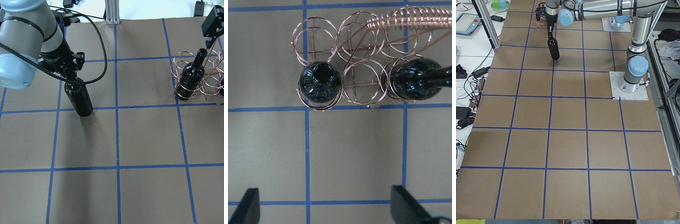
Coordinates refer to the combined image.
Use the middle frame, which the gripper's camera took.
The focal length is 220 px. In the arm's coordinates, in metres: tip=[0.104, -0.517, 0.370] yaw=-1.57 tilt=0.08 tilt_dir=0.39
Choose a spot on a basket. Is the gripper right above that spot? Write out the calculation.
Basket: at (362, 46)
Spot straight below the gripper: (317, 132)
Offset right in the image ≈ 0.108 m
Offset up in the image ≈ 0.205 m
Image right, in the arm's axes = (cos(yaw), sin(yaw)) = (cos(-1.57), sin(-1.57)) = (0.001, -1.000)
Image up, in the arm's axes = (-sin(yaw), cos(yaw)) = (1.000, 0.001)
Move = offset right × image right + offset up × image up = 0.108 × (0.001, -1.000) + 0.205 × (1.000, 0.001) = (0.205, -0.108) m
New position = tip + move = (0.104, -0.517) + (0.205, -0.108) = (0.309, -0.625) m
Distance to move = √(0.205² + (-0.108)²) = 0.232 m
Lined up (within 0.02 m)? 0.232 ≥ 0.02, so no
